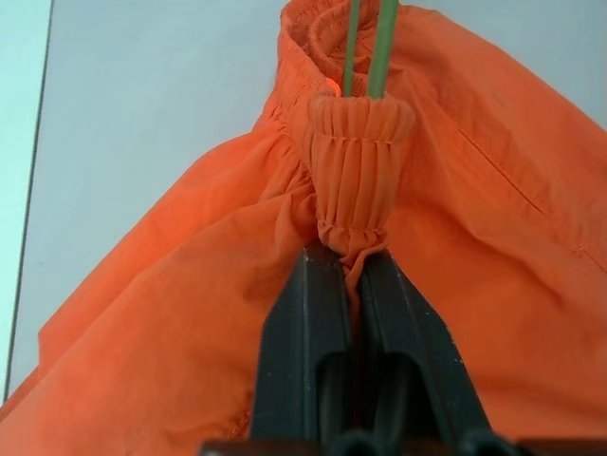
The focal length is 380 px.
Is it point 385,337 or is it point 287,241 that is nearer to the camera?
point 385,337

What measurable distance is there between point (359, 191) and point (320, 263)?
0.052 ft

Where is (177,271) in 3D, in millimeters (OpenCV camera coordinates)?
(-31, 10, 91)

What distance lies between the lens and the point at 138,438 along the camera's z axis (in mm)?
76

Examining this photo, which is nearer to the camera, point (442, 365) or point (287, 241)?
point (442, 365)

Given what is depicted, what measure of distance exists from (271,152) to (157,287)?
0.176 feet

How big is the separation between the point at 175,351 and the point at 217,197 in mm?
49

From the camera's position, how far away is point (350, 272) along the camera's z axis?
7.3cm

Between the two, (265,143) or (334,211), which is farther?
(265,143)

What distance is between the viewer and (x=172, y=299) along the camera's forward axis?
89mm

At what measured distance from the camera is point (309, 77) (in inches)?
4.20

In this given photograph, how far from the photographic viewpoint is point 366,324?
6.7cm

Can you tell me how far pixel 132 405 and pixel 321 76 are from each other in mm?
93

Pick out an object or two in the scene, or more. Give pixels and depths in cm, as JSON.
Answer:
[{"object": "gathered waistband", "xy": [357, 180], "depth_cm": 7.2}]

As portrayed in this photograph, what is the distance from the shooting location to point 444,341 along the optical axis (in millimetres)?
65

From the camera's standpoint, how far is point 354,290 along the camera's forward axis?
2.85 inches

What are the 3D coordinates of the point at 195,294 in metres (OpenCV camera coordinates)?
(-0.025, 0.016, 0.089)

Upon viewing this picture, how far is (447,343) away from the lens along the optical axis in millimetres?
65
